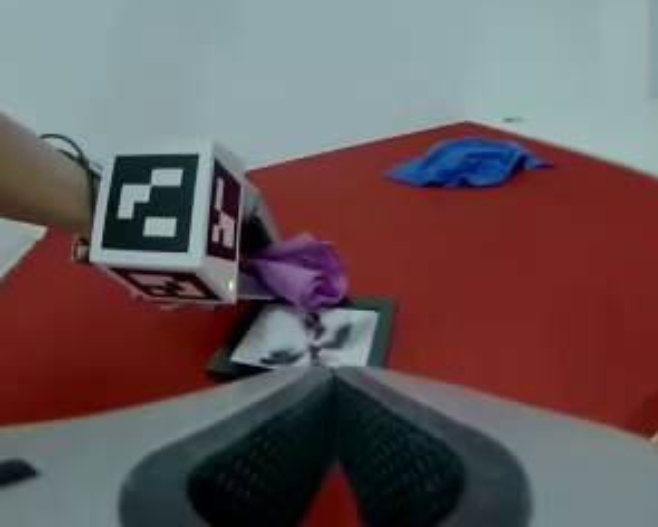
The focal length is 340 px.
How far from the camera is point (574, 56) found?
88.6 centimetres

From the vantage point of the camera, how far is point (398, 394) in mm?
92

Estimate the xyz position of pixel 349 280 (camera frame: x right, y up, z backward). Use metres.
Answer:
(0.024, -0.020, -0.399)

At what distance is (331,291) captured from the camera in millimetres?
330

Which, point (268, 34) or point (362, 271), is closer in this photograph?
point (362, 271)

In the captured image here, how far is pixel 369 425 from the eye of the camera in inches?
3.70

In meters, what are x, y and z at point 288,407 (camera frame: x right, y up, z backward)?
(-0.011, -0.039, -0.089)

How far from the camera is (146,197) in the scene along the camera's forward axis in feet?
0.52

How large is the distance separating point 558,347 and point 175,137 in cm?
83.3

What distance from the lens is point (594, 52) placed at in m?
0.90

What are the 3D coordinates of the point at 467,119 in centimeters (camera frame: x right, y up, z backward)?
(42.1, 42.1, -90.5)

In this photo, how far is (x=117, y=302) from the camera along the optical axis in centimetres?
42.5

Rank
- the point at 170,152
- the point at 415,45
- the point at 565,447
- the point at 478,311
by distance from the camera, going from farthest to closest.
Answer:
the point at 415,45 → the point at 478,311 → the point at 170,152 → the point at 565,447

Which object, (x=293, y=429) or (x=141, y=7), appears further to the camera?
(x=141, y=7)

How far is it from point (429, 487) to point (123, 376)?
340mm

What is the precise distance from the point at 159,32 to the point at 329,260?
0.70 metres

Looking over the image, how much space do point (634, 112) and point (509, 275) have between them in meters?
1.00

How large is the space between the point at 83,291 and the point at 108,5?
635mm

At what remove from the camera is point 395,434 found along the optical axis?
0.08 meters

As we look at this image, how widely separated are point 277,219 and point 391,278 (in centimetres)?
25.7

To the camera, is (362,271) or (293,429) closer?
(293,429)

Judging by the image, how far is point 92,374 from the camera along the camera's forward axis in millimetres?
317

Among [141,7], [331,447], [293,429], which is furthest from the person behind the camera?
[141,7]
